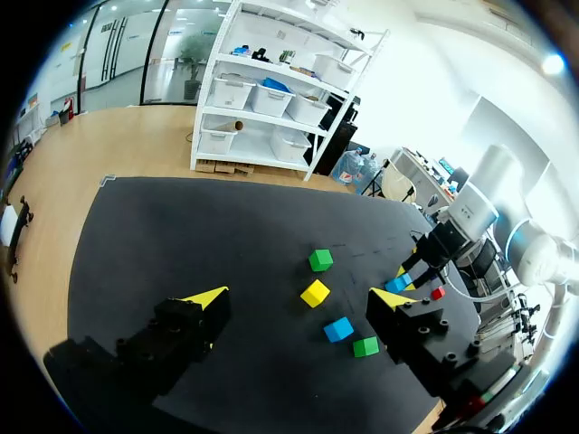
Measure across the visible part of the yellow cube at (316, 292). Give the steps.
True size ≈ 4.0 cm
Edges: (306, 303), (324, 285)
Apparent size = √((324 - 306)² + (303 - 285)²) = 25 px
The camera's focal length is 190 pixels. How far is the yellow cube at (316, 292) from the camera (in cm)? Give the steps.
Depth = focal length · true size / apparent size = 190 · 4.0 / 25 = 30.4 cm
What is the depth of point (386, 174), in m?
1.653
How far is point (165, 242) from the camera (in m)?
0.252
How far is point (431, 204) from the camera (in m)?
1.503
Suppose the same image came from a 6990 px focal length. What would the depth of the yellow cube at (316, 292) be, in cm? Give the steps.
Depth = focal length · true size / apparent size = 6990 · 4.0 / 25 = 1118.4 cm
